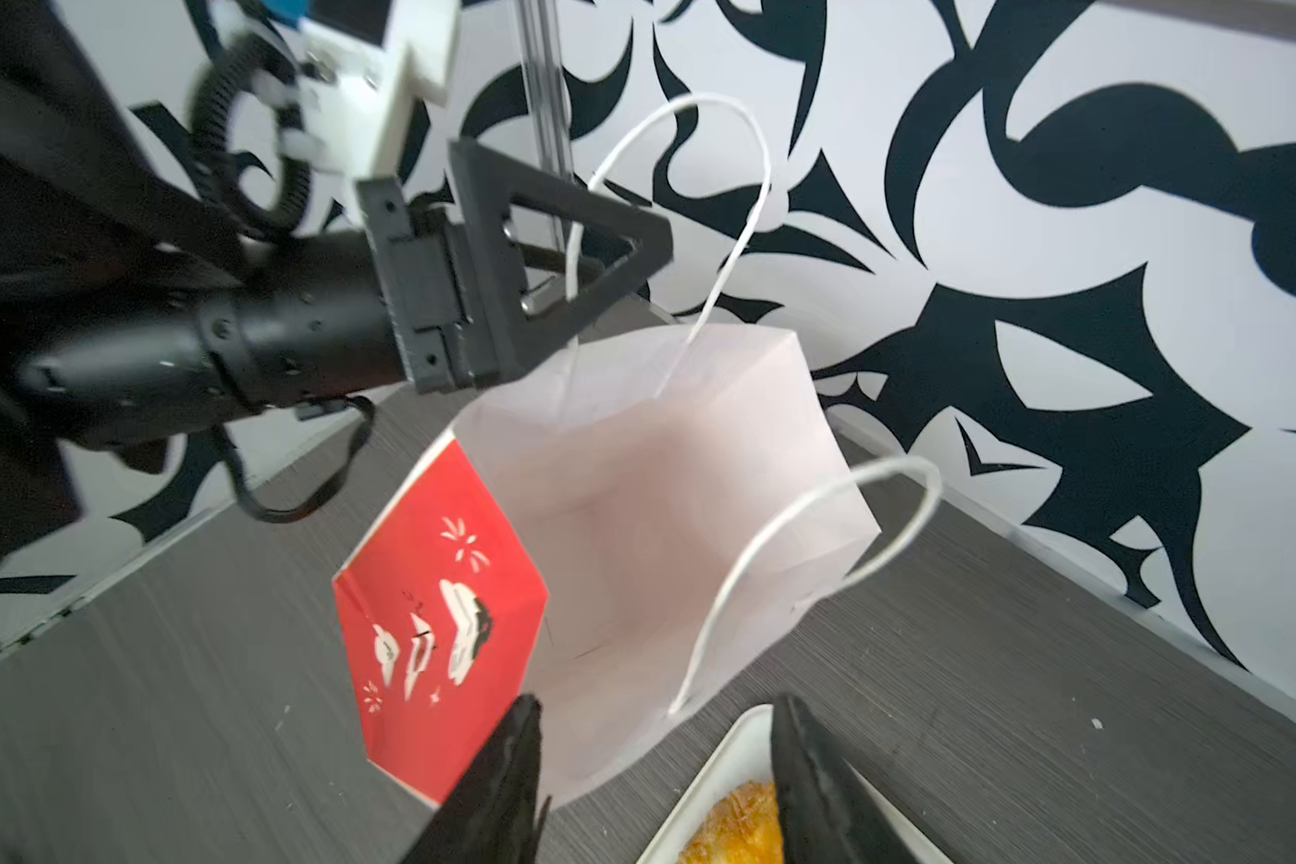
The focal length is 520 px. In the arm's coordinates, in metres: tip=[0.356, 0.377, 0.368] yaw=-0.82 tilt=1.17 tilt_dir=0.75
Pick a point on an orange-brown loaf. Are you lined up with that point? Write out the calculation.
Orange-brown loaf: pixel (735, 849)
Spot straight below the gripper: (660, 846)
Error right in the image ≈ 0.046 m
Error up in the image ≈ -0.005 m
Image right, in the arm's axes = (cos(yaw), sin(yaw)) = (cos(-0.82), sin(-0.82)) = (0.682, -0.731)
Image up, in the arm's axes = (-sin(yaw), cos(yaw)) = (0.731, 0.682)
Move = error right * image right + error up * image up = 0.046 * (0.682, -0.731) + (-0.005) * (0.731, 0.682) = (0.028, -0.037) m
New position = tip + move = (0.356, 0.377) + (0.028, -0.037) = (0.384, 0.340) m
Distance to move = sqrt(0.028^2 + (-0.037)^2) = 0.046 m
Lined up (within 0.02 m)? 0.046 >= 0.02, so no
